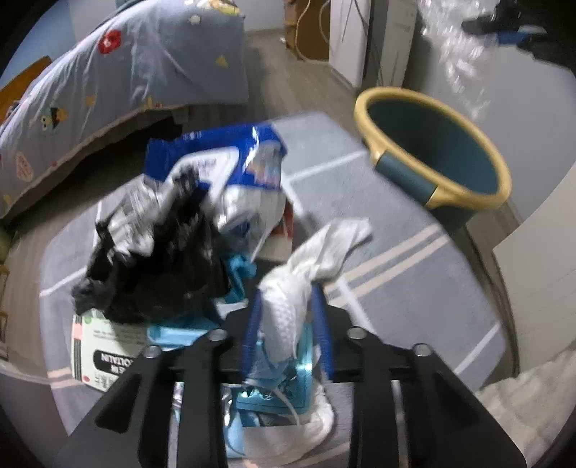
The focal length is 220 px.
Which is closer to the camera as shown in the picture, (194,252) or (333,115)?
(194,252)

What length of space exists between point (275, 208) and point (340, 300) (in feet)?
0.281

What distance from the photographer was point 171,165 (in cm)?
19.1

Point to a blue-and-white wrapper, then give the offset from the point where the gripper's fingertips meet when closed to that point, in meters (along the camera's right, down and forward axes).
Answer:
[223,162], offset (-0.045, -0.088, 0.016)

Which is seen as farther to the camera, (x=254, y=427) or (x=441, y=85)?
(x=441, y=85)

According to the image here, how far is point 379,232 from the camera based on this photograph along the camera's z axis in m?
0.189

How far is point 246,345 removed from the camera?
73mm

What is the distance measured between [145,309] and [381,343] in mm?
124

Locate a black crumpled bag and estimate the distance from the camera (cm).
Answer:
(158, 266), 10.2 cm

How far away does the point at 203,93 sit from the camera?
1.369 feet

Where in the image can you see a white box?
(104, 346)

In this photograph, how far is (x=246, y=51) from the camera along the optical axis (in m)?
1.298

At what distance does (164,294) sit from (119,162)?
83.1 cm

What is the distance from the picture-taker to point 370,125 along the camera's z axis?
219mm

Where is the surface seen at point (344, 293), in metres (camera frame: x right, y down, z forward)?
(0.044, 0.044, 0.167)

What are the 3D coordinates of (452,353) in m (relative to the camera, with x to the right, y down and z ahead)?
(0.139, 0.098, 0.130)

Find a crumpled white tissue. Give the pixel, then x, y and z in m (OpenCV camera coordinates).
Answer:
[306, 263], at (0.013, 0.018, 0.156)

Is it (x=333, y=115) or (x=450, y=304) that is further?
(x=333, y=115)

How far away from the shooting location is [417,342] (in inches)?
5.54

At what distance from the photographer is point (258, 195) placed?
0.134 meters

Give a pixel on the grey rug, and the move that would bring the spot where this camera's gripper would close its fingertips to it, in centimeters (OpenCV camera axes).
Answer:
(396, 223), offset (10.3, -4.8, 6.2)

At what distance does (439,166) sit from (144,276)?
49.3cm
